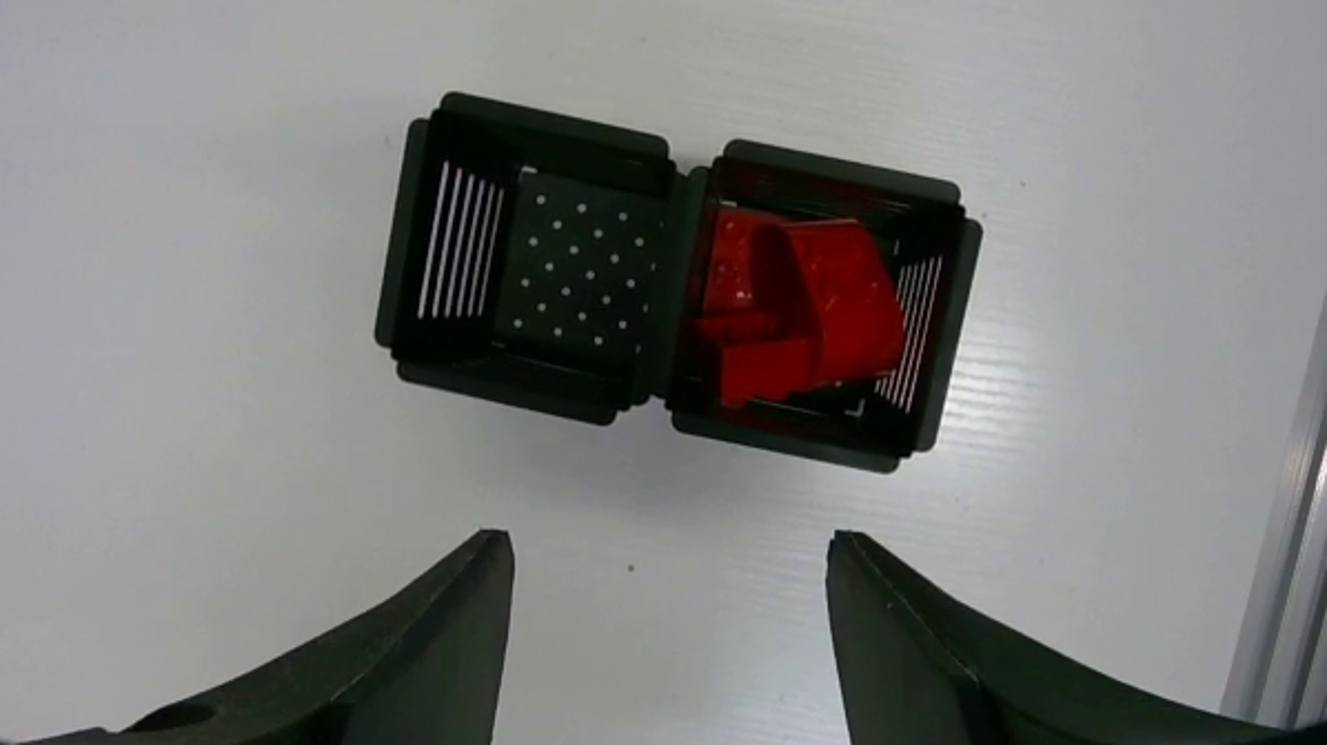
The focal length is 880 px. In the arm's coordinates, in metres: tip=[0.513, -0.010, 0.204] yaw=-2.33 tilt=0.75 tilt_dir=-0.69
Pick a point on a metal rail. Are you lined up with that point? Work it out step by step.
Metal rail: at (1312, 431)
Where the gripper would land if it went straight down: (709, 415)
Gap right in the picture ≈ 0.247 m
Gap up in the picture ≈ -0.008 m
Picture right, in the arm's axes = (cos(yaw), sin(yaw)) = (cos(-2.33), sin(-2.33)) = (-0.688, -0.725)
Picture up, in the arm's axes = (-sin(yaw), cos(yaw)) = (0.725, -0.688)
Move = gap right * picture right + gap up * picture up = 0.247 * (-0.688, -0.725) + (-0.008) * (0.725, -0.688) = (-0.176, -0.174) m
New position = tip + move = (0.513, -0.010) + (-0.176, -0.174) = (0.337, -0.184) m
Distance to move = sqrt((-0.176)^2 + (-0.174)^2) = 0.247 m
Lined up (within 0.02 m)? 0.247 >= 0.02, so no
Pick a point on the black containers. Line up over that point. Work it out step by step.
Black containers: at (669, 276)
Where the gripper would land if it went straight down: (709, 415)
Gap right in the picture ≈ -0.008 m
Gap up in the picture ≈ 0.052 m
Picture right, in the arm's axes = (cos(yaw), sin(yaw)) = (cos(-2.33), sin(-2.33)) = (-0.688, -0.725)
Picture up, in the arm's axes = (-sin(yaw), cos(yaw)) = (0.725, -0.688)
Move = gap right * picture right + gap up * picture up = -0.008 * (-0.688, -0.725) + 0.052 * (0.725, -0.688) = (0.043, -0.030) m
New position = tip + move = (0.513, -0.010) + (0.043, -0.030) = (0.556, -0.040) m
Distance to move = sqrt(0.043^2 + (-0.030)^2) = 0.052 m
Lined up to begin with (within 0.02 m)? 0.052 >= 0.02, so no
